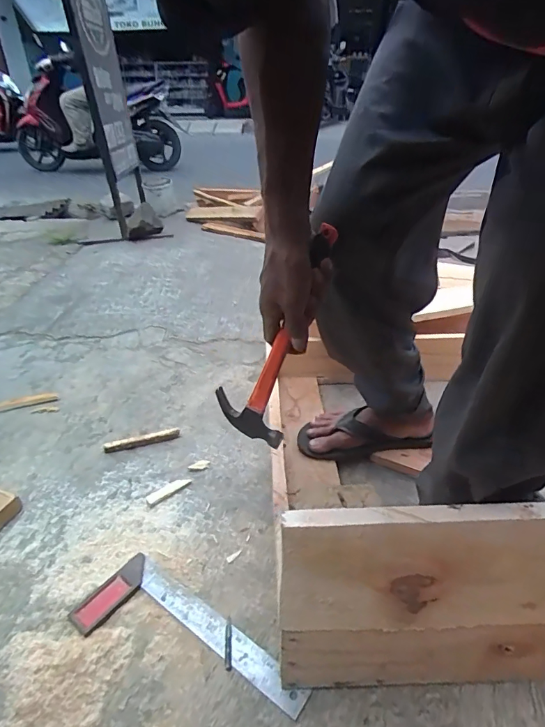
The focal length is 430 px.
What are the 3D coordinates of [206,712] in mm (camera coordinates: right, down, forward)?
(-74, 389, 478)

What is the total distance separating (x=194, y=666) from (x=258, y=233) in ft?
6.19

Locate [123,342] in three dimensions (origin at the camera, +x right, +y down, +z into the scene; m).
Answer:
(-0.431, -0.059, 1.234)

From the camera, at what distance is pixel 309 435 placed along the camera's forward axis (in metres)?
0.81

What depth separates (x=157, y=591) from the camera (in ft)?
1.95

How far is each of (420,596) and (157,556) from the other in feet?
1.30

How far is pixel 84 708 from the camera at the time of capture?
1.568 ft

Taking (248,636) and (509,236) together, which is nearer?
(509,236)

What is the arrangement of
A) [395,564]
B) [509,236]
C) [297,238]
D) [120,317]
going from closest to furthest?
[509,236]
[395,564]
[297,238]
[120,317]

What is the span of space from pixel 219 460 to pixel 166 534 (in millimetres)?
178

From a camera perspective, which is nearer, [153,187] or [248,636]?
[248,636]

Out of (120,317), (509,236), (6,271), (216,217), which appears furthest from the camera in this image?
(216,217)

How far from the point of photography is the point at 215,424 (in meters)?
0.91

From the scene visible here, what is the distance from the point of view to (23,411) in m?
0.95

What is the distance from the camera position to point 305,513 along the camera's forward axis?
1.242ft

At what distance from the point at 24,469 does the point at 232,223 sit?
181.1 cm

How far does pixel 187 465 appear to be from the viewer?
805mm

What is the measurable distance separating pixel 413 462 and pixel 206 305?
35.56 inches

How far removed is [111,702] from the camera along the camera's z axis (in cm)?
48.5

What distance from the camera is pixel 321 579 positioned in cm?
39.7

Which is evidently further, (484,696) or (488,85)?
(484,696)

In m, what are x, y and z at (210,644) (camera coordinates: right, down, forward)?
(-0.078, 0.351, 0.535)

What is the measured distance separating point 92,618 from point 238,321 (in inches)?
35.90
